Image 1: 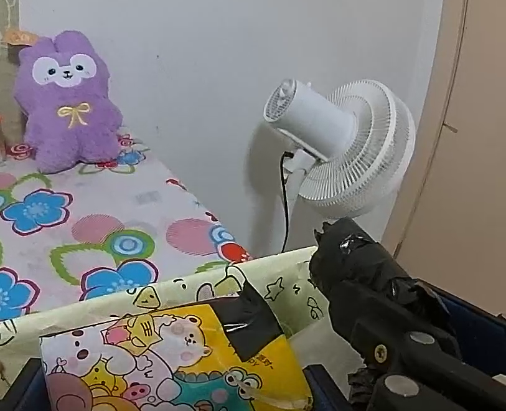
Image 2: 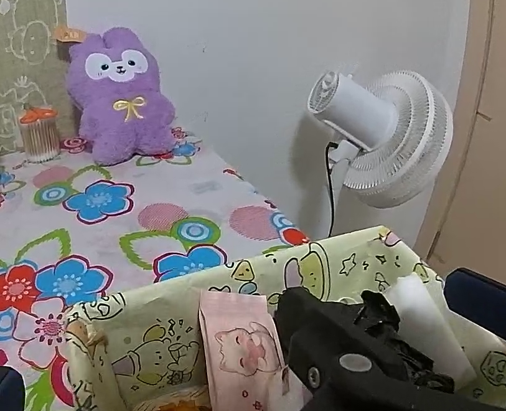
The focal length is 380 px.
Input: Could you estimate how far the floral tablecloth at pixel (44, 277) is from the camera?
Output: 30.5 cm
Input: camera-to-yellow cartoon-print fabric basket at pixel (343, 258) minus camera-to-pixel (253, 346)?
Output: 4.9 cm
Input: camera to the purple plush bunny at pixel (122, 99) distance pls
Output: 48.8 cm
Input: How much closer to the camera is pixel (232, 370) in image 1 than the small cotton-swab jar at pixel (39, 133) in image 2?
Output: 38.5 cm
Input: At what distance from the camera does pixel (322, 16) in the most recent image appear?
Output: 73.6 cm
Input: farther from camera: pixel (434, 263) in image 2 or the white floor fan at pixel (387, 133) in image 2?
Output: Pixel (434, 263) in image 2
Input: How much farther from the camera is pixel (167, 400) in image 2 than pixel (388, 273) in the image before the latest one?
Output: 6.0 cm
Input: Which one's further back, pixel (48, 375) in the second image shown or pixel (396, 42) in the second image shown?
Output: Pixel (396, 42) in the second image shown
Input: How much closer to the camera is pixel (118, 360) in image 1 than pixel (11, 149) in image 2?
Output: 44.6 cm
